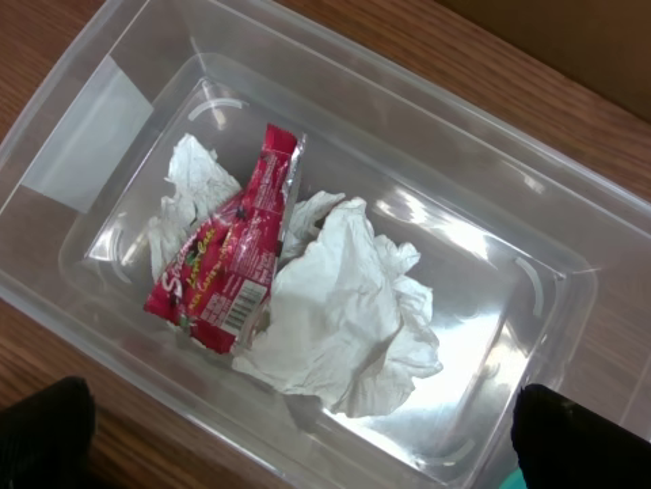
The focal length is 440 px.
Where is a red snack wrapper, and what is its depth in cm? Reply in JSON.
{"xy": [212, 291], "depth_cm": 26.4}
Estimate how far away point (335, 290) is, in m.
0.26
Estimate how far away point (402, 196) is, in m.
0.30
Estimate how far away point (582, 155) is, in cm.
31.4
